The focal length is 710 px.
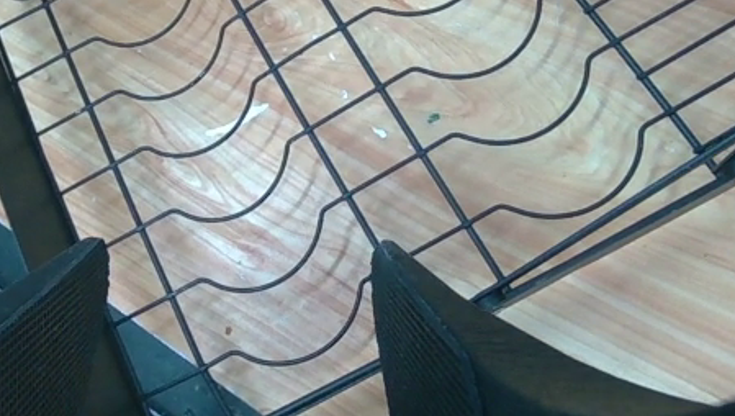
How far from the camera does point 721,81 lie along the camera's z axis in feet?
1.013

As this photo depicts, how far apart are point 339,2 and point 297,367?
0.173 m

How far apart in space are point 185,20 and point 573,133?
7.68 inches

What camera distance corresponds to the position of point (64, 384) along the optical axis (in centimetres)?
11.2

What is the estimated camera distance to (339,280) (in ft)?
1.055

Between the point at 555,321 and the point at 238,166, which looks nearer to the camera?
the point at 555,321

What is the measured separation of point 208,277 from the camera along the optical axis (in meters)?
0.331

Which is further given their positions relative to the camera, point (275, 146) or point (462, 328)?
point (275, 146)

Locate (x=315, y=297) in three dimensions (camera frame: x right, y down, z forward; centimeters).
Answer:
(-2.5, 4.0, 32.2)

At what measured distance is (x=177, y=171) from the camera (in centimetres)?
33.9

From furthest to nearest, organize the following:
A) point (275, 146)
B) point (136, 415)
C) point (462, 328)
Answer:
point (275, 146) → point (136, 415) → point (462, 328)

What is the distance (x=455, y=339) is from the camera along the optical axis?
9.4cm

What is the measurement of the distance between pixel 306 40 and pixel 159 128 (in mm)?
86

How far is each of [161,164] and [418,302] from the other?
10.25 inches

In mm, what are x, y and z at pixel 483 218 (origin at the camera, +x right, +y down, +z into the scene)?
(48, 4, 314)

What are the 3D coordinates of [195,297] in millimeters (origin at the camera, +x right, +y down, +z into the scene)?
(-82, 42, 330)

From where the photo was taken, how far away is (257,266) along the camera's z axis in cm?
32.9

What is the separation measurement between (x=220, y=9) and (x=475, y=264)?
0.579ft

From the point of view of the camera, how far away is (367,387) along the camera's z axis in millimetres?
312

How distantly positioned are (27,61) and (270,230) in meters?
0.168

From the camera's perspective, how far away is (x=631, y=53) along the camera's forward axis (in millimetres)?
317

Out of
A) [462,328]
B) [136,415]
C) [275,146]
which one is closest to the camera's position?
[462,328]

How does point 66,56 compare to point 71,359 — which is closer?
point 71,359
